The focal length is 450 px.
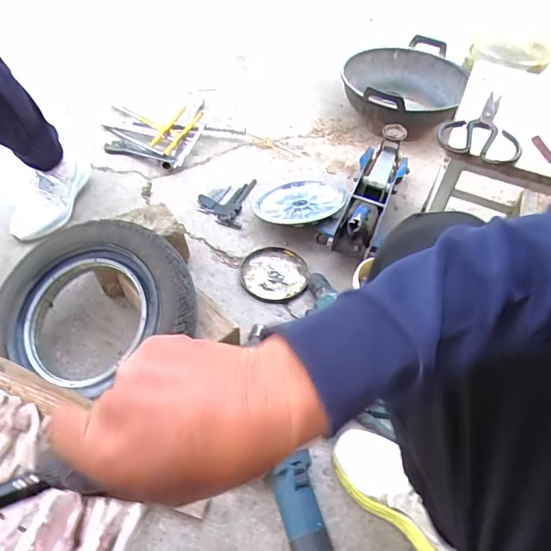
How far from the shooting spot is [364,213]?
0.90 m

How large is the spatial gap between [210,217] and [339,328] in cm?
82.8

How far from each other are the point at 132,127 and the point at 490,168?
901mm

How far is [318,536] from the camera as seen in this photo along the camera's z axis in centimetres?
59.9

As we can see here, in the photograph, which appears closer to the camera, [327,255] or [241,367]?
[241,367]

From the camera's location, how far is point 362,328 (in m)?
0.25

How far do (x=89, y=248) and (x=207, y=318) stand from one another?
0.757ft

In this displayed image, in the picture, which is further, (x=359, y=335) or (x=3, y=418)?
(x=3, y=418)

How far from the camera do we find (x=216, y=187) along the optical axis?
110.7cm

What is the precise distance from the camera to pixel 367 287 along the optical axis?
0.910 ft

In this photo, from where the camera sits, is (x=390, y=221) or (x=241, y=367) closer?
(x=241, y=367)

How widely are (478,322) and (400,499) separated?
442 mm

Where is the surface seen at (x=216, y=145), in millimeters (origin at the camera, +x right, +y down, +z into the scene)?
(-160, -354, 1216)

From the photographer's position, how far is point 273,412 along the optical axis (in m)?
0.22

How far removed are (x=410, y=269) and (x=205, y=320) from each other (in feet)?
1.71

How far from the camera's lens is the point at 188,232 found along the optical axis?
3.326 feet

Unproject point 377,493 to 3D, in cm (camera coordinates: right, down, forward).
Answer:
(14.6, 31.5, 64.6)

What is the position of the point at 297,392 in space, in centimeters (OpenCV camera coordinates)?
(1.1, 6.0, 22.7)

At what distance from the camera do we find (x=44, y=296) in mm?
764

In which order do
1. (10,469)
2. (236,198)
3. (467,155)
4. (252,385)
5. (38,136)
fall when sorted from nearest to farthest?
(252,385) < (10,469) < (467,155) < (38,136) < (236,198)

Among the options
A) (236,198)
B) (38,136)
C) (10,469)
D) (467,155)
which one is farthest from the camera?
(236,198)

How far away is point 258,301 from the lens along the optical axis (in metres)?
0.90

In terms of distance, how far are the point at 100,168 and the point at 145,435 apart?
1.05m
